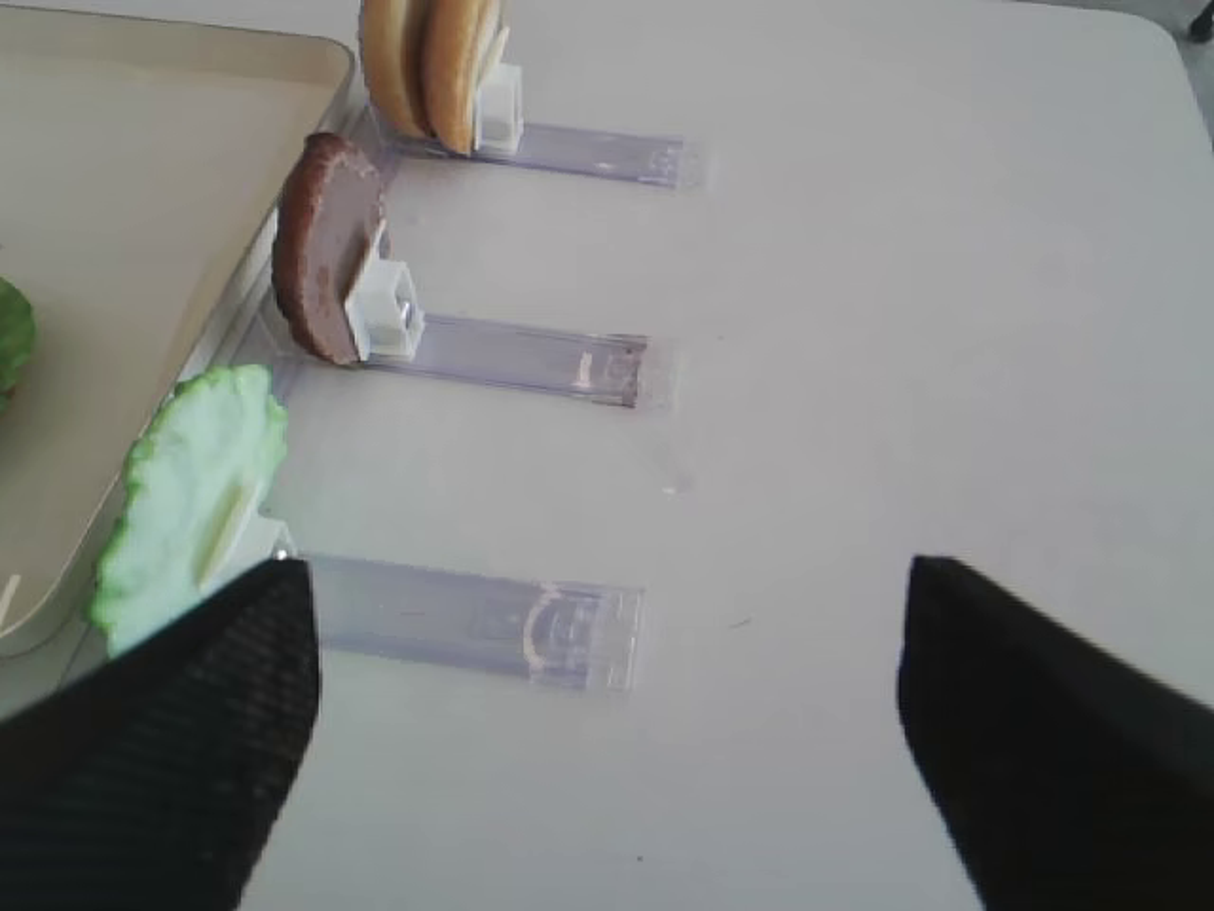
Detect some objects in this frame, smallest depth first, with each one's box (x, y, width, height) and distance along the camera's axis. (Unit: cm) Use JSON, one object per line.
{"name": "green toy lettuce", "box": [87, 366, 199, 289], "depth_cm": 28.9}
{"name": "white plastic clip", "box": [197, 486, 99, 106], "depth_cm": 30.7}
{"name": "clear plastic strip", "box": [305, 554, 336, 139], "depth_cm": 33.8}
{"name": "toy burger bun", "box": [271, 133, 114, 231], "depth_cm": 35.2}
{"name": "white plastic clip", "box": [345, 222, 80, 139], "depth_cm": 38.8}
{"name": "clear plastic strip", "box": [366, 313, 283, 95], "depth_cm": 41.3}
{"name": "toy burger bun", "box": [423, 0, 80, 156], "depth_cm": 42.5}
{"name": "toy burger bun", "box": [360, 0, 72, 139], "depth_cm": 42.7}
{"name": "white plastic clip", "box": [474, 27, 50, 129], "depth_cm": 47.5}
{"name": "beige tray", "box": [0, 8, 353, 649], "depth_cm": 48.3}
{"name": "clear plastic strip", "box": [374, 114, 332, 76], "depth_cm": 49.8}

